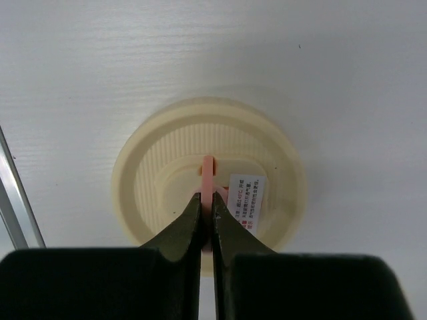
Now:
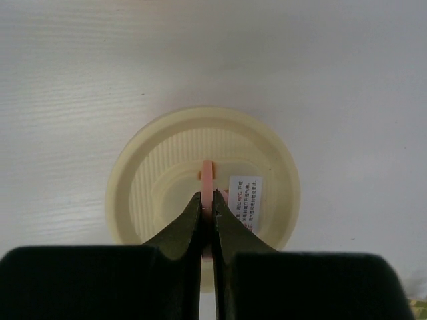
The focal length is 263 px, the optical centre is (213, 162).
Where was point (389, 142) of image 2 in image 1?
out of view
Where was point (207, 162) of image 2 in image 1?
moved
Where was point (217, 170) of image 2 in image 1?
moved
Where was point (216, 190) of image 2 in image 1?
moved
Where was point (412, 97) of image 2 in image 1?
out of view
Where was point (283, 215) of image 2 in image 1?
moved
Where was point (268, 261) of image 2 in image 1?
on the gripper
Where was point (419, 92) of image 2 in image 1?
out of view
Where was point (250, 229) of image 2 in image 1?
moved
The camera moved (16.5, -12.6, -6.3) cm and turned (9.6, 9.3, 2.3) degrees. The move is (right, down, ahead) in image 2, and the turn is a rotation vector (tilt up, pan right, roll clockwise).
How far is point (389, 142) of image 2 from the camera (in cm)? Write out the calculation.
Same point in image 1: out of view, so can't triangulate
Depth by eye ≈ 24.8 cm
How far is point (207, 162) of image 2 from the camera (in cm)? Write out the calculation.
Same point in image 1: it moved, so can't triangulate
Depth by eye ≈ 14.3 cm
